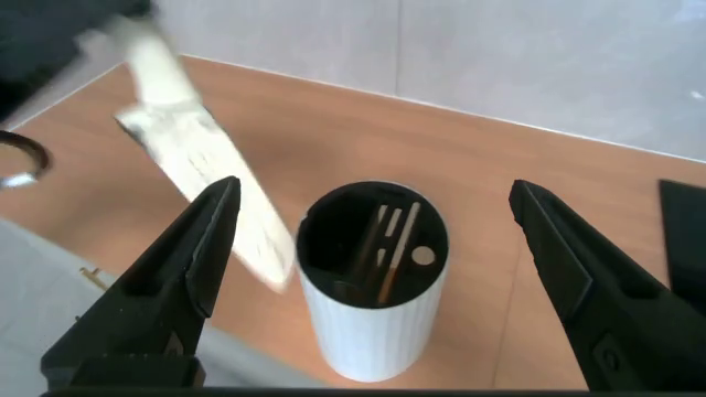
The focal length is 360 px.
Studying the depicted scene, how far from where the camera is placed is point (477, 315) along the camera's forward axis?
50.0cm

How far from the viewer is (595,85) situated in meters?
0.65

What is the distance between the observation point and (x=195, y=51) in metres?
1.03

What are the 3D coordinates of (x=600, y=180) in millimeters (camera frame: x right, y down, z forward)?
(458, -29, 660)

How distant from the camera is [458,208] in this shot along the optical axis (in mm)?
628

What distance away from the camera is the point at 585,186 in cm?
65.1

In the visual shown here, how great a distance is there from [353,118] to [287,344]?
520mm

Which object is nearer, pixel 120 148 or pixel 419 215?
pixel 419 215

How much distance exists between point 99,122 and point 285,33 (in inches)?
20.19

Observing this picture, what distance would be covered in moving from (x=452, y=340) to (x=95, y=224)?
651 mm

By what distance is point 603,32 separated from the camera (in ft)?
1.93

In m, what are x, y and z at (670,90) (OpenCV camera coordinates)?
(0.543, -0.179, 0.612)

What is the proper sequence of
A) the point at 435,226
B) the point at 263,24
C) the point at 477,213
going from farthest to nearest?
the point at 263,24 > the point at 477,213 > the point at 435,226

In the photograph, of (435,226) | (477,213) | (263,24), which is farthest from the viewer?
(263,24)

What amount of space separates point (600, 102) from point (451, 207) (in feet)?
1.16

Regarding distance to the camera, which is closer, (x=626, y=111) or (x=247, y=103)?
(x=626, y=111)

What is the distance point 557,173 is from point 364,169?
1.184 ft

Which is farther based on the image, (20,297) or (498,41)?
(20,297)

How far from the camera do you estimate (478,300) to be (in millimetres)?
515

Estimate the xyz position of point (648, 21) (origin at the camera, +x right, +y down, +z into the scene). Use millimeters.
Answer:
(457, -270, 555)

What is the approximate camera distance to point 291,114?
86.0 centimetres

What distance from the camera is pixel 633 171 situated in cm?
67.1

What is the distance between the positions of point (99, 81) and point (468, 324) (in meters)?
1.09
